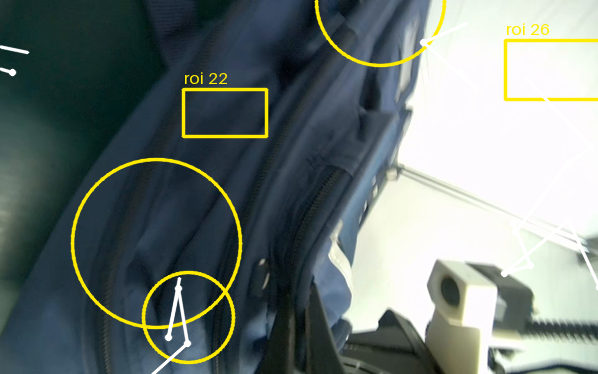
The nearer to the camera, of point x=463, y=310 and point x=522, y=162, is point x=463, y=310.
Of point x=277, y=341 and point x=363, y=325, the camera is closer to point x=277, y=341.
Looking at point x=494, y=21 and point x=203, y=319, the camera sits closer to point x=203, y=319.
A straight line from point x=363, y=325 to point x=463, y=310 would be 70 cm long.
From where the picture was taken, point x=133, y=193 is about 8 cm away.
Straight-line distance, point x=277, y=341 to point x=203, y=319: 4 cm.
